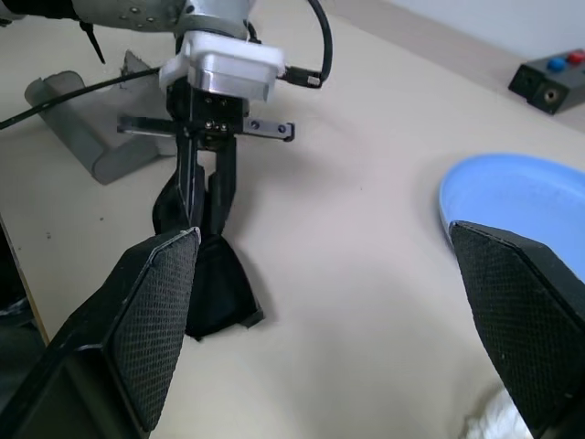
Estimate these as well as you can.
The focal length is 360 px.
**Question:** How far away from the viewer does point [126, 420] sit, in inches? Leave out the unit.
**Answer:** 2.4

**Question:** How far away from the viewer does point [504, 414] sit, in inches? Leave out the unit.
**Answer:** 7.8

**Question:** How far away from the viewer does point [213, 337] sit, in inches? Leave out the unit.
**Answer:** 8.9

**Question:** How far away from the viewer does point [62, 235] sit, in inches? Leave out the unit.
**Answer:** 10.7

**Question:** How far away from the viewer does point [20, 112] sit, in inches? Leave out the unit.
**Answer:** 14.7

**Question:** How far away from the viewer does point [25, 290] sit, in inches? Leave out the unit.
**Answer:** 9.5

